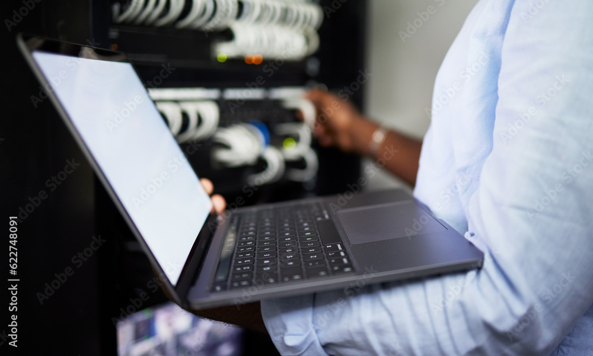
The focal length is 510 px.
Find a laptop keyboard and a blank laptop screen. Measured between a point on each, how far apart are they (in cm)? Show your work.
Laptop keyboard: pixel (281, 247), depth ≈ 39.2 cm
Blank laptop screen: pixel (133, 152), depth ≈ 37.4 cm
Difference across the image ≈ 13.0 cm
Depth difference = 39.2 − 37.4 = 1.8 cm
Distance = √(difference across the image² + depth difference²) = √(13.0² + 1.8²) = 13.1 cm
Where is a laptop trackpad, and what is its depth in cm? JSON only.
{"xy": [386, 221], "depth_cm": 43.1}
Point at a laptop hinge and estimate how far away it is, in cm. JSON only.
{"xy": [196, 258], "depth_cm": 38.5}
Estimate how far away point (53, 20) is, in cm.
42.2
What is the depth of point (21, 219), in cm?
40.5
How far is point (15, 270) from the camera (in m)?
0.402
